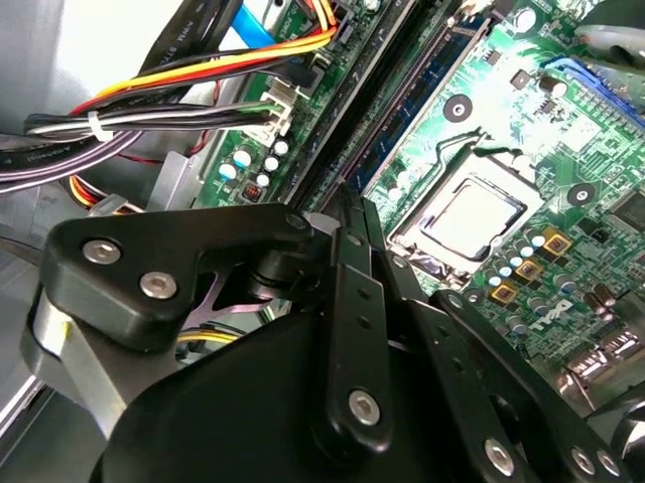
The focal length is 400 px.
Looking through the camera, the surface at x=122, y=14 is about 6.8 inches away.
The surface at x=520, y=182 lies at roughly 7.1 inches from the camera.
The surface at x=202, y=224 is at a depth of 3.7 inches.
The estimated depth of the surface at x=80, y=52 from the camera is 7.1 inches.
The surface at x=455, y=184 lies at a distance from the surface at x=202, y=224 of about 5.1 inches.
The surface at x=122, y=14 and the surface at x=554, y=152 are 7.9 inches apart.
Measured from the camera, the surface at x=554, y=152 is 6.9 inches away.
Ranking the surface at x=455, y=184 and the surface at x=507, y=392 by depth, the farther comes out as the surface at x=455, y=184.
